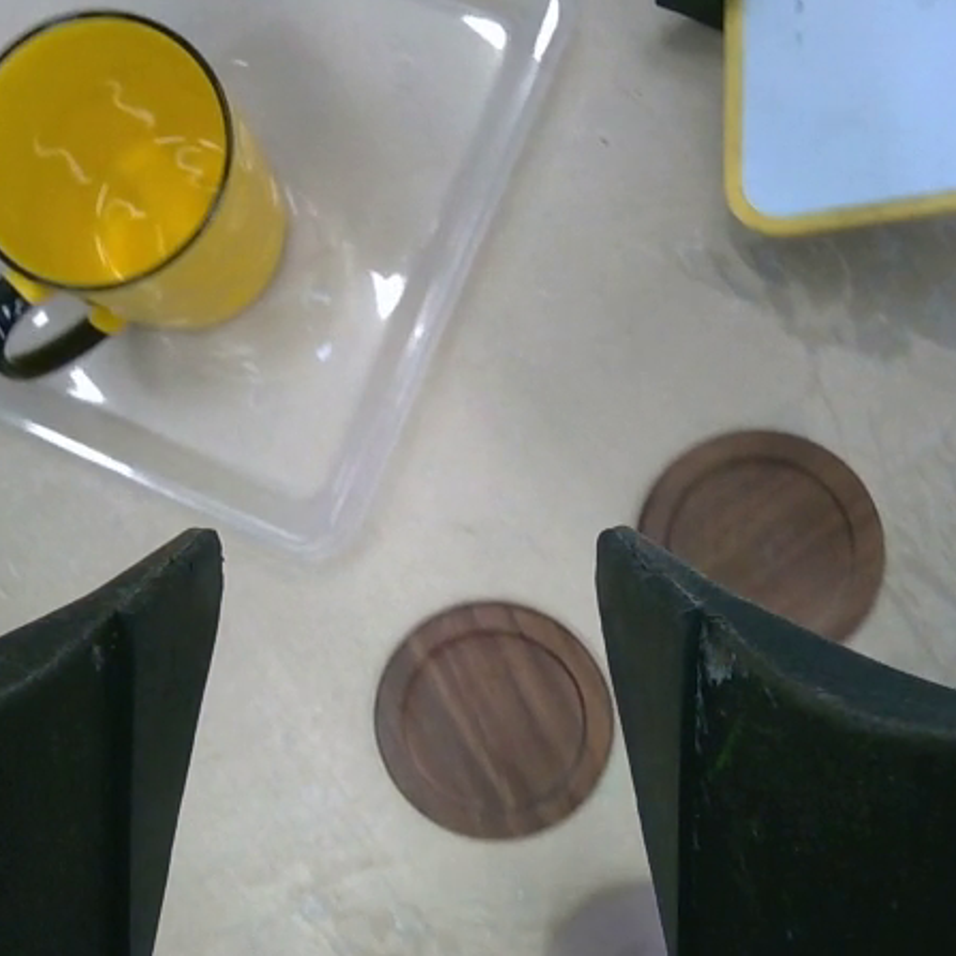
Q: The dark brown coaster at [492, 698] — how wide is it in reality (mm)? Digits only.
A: 90
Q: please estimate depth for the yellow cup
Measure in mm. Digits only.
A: 332
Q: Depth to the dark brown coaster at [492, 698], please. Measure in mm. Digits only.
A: 319
